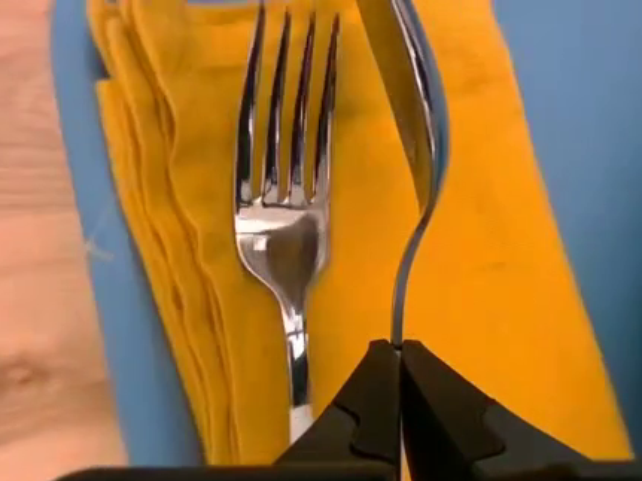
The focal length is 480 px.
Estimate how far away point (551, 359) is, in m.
0.144
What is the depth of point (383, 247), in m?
0.131
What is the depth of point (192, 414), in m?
0.126
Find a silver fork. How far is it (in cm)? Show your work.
Position in the image: (280, 221)
Edges: (235, 221), (327, 225)
Span in pixels = √((327 − 235)² + (225 − 221)²) = 92 px
Physical span ≈ 2.3 cm
Distance from the camera = focal length × physical span / span in pixels = 480 × 2.3 / 92 = 12.0 cm
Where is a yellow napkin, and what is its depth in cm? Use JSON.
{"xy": [496, 314], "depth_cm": 13.9}
